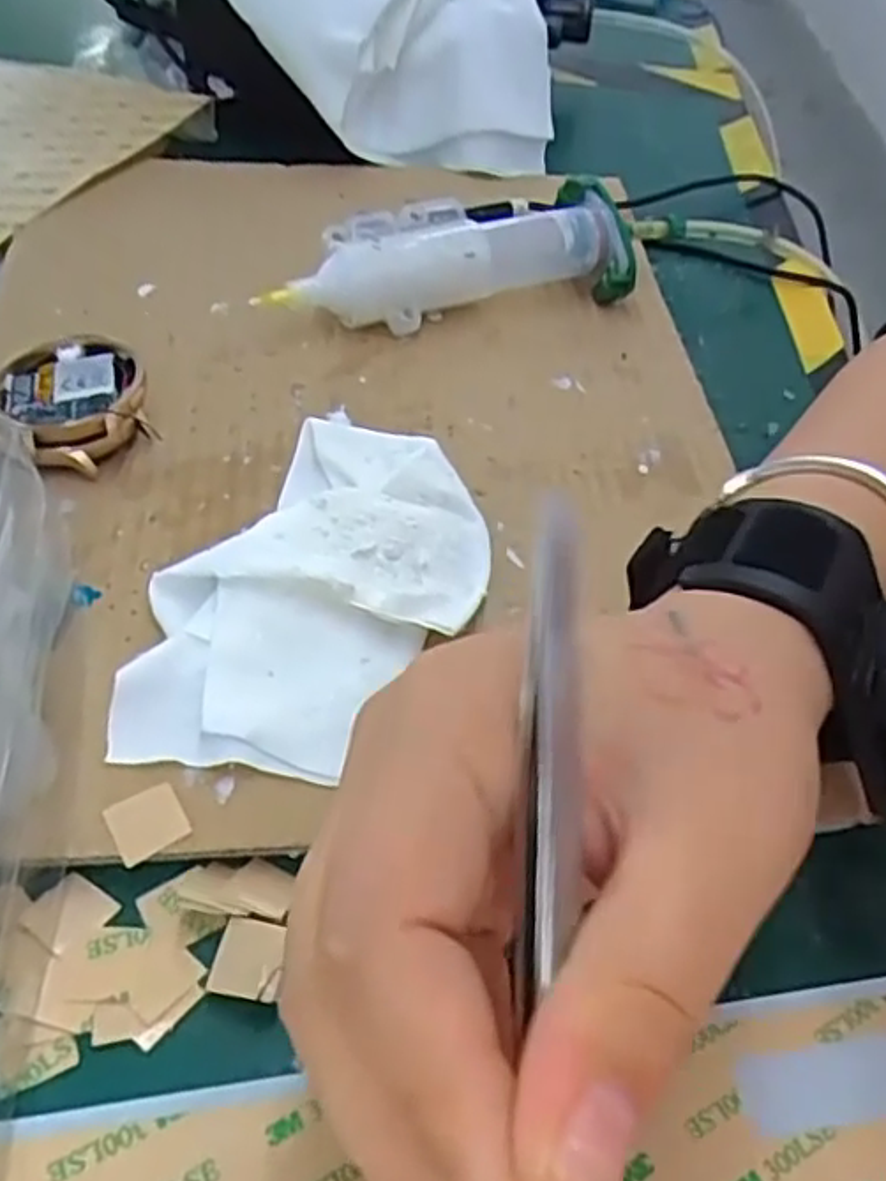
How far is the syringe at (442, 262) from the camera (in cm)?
36.3
